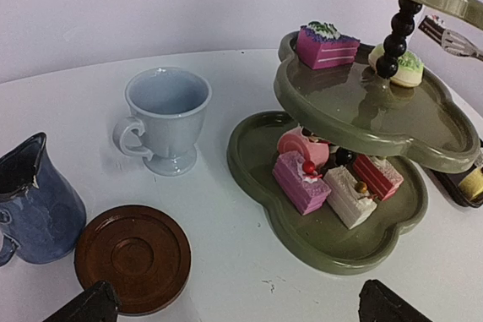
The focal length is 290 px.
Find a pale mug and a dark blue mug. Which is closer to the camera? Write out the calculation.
Pale mug: pixel (168, 98), depth ≈ 31.0 cm
Dark blue mug: pixel (39, 211), depth ≈ 19.4 cm
Depths: 19.4 < 31.0
Closer to the camera: dark blue mug
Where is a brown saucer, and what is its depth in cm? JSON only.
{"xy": [132, 246], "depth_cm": 24.8}
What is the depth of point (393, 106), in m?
0.249
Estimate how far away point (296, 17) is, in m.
0.572
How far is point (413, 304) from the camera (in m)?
0.245
